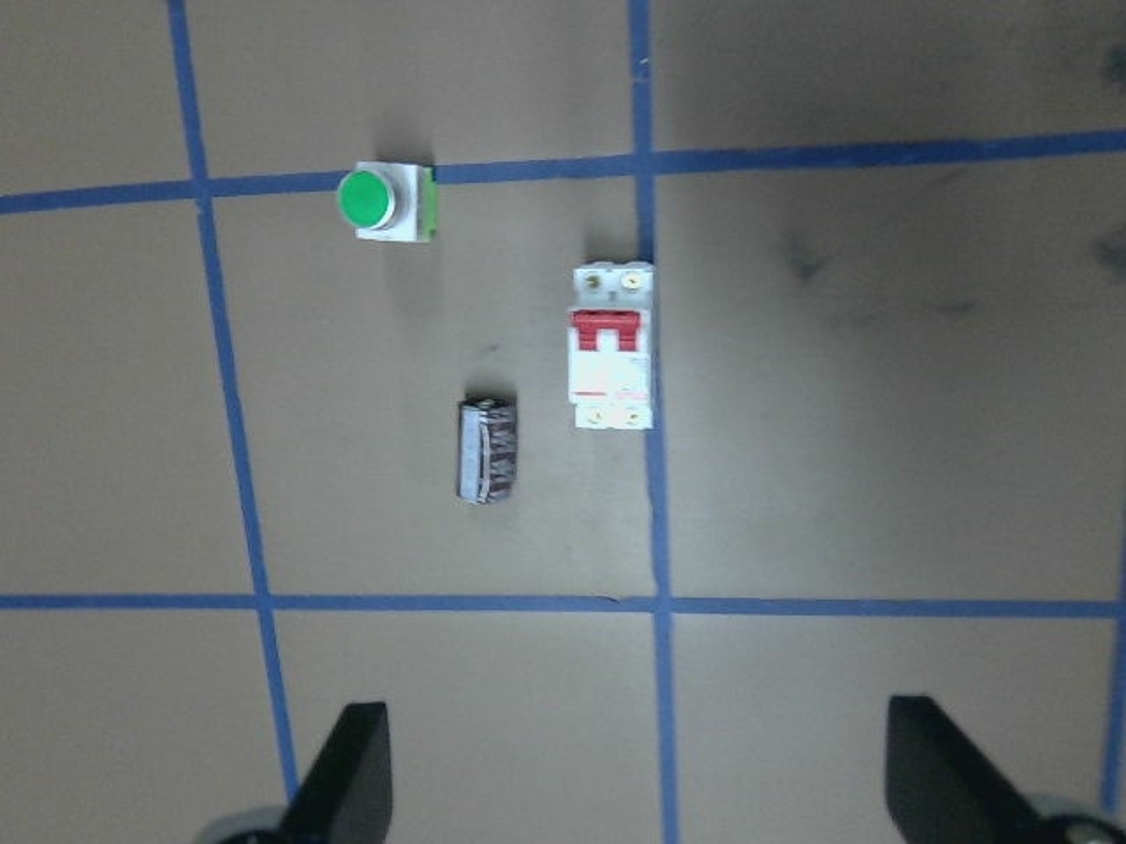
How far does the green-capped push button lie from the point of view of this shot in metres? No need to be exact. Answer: 0.36 m.
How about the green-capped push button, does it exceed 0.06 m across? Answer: No.
